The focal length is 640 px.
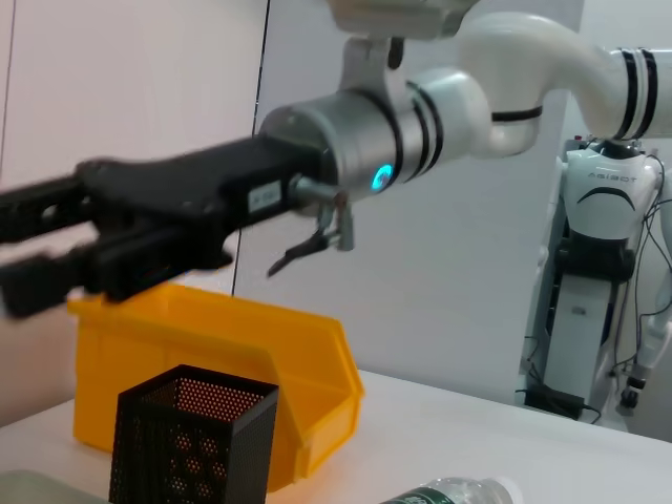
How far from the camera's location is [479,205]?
0.817m

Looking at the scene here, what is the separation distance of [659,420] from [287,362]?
2477mm

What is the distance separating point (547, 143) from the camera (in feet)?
2.597

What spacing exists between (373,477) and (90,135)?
40.3 cm

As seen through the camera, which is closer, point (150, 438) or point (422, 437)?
point (150, 438)

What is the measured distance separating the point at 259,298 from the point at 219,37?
1.157ft

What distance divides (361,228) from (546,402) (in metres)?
1.892

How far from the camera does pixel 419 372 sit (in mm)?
852

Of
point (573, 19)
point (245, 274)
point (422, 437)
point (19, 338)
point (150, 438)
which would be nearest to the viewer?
point (150, 438)

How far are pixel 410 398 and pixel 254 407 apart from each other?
16.86 inches

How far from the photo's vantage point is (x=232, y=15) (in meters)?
0.796

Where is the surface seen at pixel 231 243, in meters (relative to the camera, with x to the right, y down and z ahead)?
(-0.136, -0.017, 0.895)

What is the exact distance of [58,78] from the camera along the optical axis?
1.827 feet

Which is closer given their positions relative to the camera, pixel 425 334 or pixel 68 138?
pixel 68 138

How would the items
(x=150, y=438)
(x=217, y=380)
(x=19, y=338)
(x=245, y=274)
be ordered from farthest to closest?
(x=245, y=274), (x=19, y=338), (x=217, y=380), (x=150, y=438)

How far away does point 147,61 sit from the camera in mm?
662

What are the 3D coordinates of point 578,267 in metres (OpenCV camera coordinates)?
(0.911, 0.045, 2.357)

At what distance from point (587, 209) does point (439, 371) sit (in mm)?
1609

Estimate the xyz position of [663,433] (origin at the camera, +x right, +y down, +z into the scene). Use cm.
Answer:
(133.4, 71.3, 258.0)

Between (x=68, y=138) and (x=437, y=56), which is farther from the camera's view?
(x=437, y=56)

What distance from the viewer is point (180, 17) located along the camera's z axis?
69.9 centimetres

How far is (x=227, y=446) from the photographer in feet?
1.136

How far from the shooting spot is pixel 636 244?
230.7 centimetres
